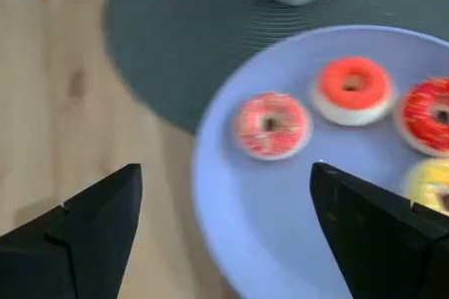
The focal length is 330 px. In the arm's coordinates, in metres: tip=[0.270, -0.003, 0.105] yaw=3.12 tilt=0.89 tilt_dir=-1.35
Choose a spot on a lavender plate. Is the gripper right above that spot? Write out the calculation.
Lavender plate: pixel (294, 230)
Spot straight below the gripper: (266, 234)
Offset right in the picture ≈ 0.018 m
Offset up in the picture ≈ 0.001 m
Picture right, in the arm's axes = (cos(yaw), sin(yaw)) = (cos(3.12), sin(3.12)) = (-1.000, 0.022)
Picture up, in the arm's axes = (-sin(yaw), cos(yaw)) = (-0.022, -1.000)
Move = offset right · picture right + offset up · picture up = 0.018 · (-1.000, 0.022) + 0.001 · (-0.022, -1.000) = (-0.018, -0.001) m
New position = tip + move = (0.270, -0.003) + (-0.018, -0.001) = (0.252, -0.004) m
Length of the move = √((-0.018)² + (-0.001)²) = 0.018 m
Lined up (within 0.02 m)? 0.018 < 0.02, so yes
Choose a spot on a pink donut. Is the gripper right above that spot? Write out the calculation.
Pink donut: pixel (271, 125)
Spot straight below the gripper: (266, 234)
Offset right in the picture ≈ 0.013 m
Offset up in the picture ≈ 0.068 m
Picture right, in the arm's axes = (cos(yaw), sin(yaw)) = (cos(3.12), sin(3.12)) = (-1.000, 0.022)
Picture up, in the arm's axes = (-sin(yaw), cos(yaw)) = (-0.022, -1.000)
Move = offset right · picture right + offset up · picture up = 0.013 · (-1.000, 0.022) + 0.068 · (-0.022, -1.000) = (-0.014, -0.068) m
New position = tip + move = (0.270, -0.003) + (-0.014, -0.068) = (0.256, -0.071) m
Length of the move = √((-0.014)² + (-0.068)²) = 0.069 m
Lined up (within 0.02 m)? 0.069 ≥ 0.02, so no
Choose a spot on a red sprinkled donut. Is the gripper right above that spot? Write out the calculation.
Red sprinkled donut: pixel (444, 117)
Spot straight below the gripper: (266, 234)
Offset right in the picture ≈ 0.111 m
Offset up in the picture ≈ 0.056 m
Picture right, in the arm's axes = (cos(yaw), sin(yaw)) = (cos(3.12), sin(3.12)) = (-1.000, 0.022)
Picture up, in the arm's axes = (-sin(yaw), cos(yaw)) = (-0.022, -1.000)
Move = offset right · picture right + offset up · picture up = 0.111 · (-1.000, 0.022) + 0.056 · (-0.022, -1.000) = (-0.112, -0.054) m
New position = tip + move = (0.270, -0.003) + (-0.112, -0.054) = (0.158, -0.057) m
Length of the move = √((-0.112)² + (-0.054)²) = 0.124 m
Lined up (within 0.02 m)? 0.124 ≥ 0.02, so no
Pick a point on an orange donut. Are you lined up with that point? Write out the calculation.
Orange donut: pixel (354, 90)
Spot straight below the gripper: (266, 234)
Offset right in the picture ≈ 0.067 m
Offset up in the picture ≈ 0.082 m
Picture right, in the arm's axes = (cos(yaw), sin(yaw)) = (cos(3.12), sin(3.12)) = (-1.000, 0.022)
Picture up, in the arm's axes = (-sin(yaw), cos(yaw)) = (-0.022, -1.000)
Move = offset right · picture right + offset up · picture up = 0.067 · (-1.000, 0.022) + 0.082 · (-0.022, -1.000) = (-0.069, -0.081) m
New position = tip + move = (0.270, -0.003) + (-0.069, -0.081) = (0.201, -0.084) m
Length of the move = √((-0.069)² + (-0.081)²) = 0.106 m
Lined up (within 0.02 m)? 0.106 ≥ 0.02, so no
